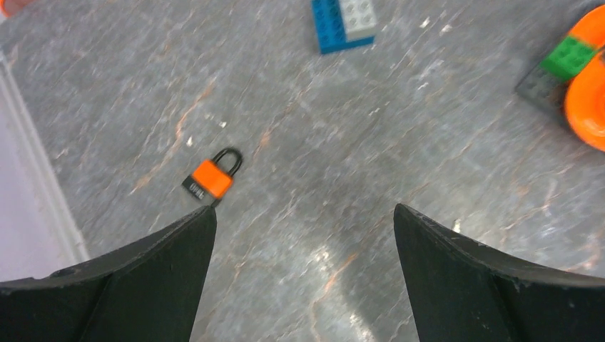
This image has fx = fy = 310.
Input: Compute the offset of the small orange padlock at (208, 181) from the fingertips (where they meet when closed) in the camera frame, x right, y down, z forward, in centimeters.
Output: (-11.0, -0.8, 20.0)
